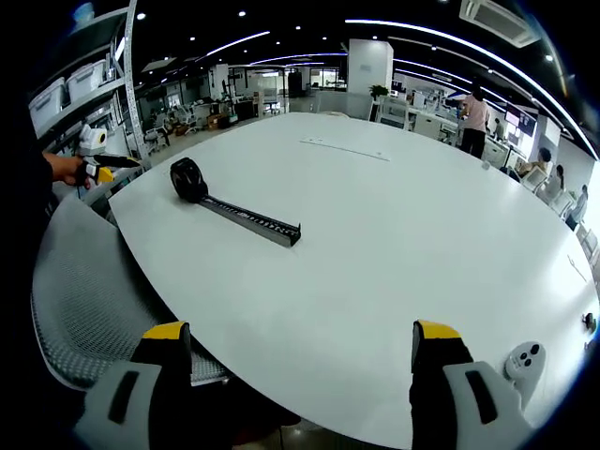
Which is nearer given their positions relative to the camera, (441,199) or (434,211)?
(434,211)

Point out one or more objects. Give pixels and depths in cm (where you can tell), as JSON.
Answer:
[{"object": "tape measure", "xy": [187, 178], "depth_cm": 32.8}, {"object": "mesh chair seat", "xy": [74, 309]}, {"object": "blade", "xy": [254, 221], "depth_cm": 29.9}]

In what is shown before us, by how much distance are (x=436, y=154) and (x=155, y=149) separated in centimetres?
507.5

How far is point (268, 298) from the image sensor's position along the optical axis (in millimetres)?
216

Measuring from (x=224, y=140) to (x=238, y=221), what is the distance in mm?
573

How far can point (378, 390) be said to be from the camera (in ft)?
0.440

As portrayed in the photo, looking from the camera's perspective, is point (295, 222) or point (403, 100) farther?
point (403, 100)

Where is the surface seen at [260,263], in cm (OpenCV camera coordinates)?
(-5.6, 4.2, 25.3)

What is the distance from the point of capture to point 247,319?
0.196m

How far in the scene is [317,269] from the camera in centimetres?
24.6

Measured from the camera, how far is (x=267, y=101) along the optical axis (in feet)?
15.591

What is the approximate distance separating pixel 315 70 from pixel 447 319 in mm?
6728

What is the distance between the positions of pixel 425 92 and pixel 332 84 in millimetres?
2746

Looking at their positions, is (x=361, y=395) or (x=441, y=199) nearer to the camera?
(x=361, y=395)

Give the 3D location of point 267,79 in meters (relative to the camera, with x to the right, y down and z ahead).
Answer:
(-1.068, -4.590, 4.598)

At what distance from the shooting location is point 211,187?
1.338 feet

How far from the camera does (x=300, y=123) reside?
0.856 metres

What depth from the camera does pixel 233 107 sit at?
402.4 centimetres
